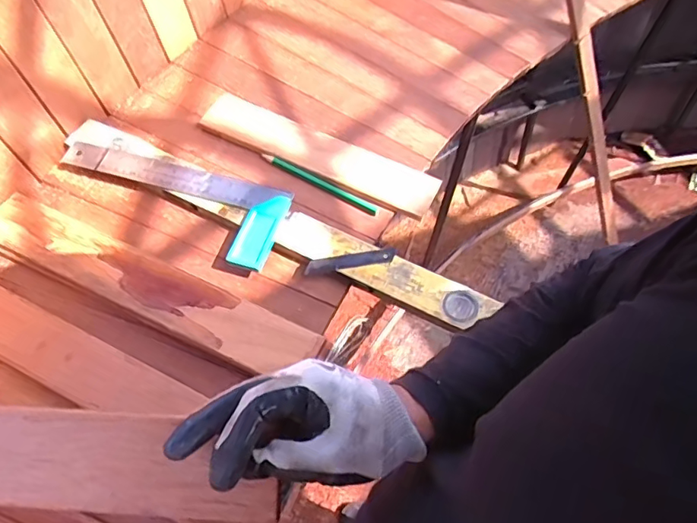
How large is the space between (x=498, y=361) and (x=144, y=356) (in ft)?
1.204

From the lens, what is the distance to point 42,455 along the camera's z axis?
0.364m

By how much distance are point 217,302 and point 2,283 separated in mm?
256

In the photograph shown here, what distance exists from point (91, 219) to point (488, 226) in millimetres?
1229

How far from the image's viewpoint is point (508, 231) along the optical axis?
5.367 ft

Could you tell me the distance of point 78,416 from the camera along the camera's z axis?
36.6cm

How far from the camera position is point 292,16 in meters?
0.848

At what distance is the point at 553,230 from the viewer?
5.510 feet

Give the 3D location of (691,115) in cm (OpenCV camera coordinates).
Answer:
(121.5, -51.9, 185.6)

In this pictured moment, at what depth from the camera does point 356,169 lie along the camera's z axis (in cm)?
66.8

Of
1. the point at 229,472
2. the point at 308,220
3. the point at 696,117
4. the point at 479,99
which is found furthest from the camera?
the point at 696,117

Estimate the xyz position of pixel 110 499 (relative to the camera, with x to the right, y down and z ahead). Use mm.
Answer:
(-160, 160, 355)

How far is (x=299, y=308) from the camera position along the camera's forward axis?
1.926ft

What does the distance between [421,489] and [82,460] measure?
23.1 centimetres

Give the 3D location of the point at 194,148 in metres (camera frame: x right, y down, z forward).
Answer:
(-0.205, -0.150, 0.702)

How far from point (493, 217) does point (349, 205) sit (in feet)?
3.744

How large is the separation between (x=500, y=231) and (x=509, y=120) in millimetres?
334

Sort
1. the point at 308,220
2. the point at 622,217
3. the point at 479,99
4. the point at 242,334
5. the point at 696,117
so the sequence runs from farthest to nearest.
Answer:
the point at 696,117
the point at 622,217
the point at 479,99
the point at 308,220
the point at 242,334

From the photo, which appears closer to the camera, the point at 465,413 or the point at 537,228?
the point at 465,413

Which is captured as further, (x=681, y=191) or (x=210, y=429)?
(x=681, y=191)

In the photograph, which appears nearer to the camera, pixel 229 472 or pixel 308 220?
pixel 229 472

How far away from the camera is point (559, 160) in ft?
6.035

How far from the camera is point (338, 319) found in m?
1.487
